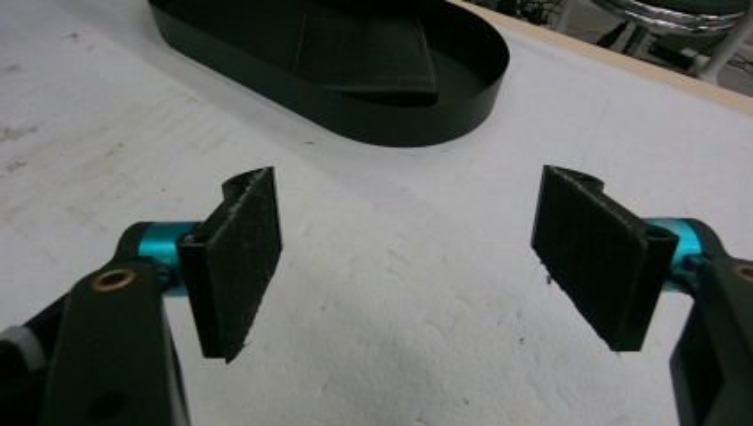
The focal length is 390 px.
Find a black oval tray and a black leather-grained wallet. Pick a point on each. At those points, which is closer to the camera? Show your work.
Black oval tray: at (237, 34), depth ≈ 31.2 cm
Black leather-grained wallet: at (361, 55), depth ≈ 27.3 cm
Comparison: 27.3 < 31.2
Answer: black leather-grained wallet
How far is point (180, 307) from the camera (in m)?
0.164
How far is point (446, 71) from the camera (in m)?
0.297
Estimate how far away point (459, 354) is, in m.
0.159
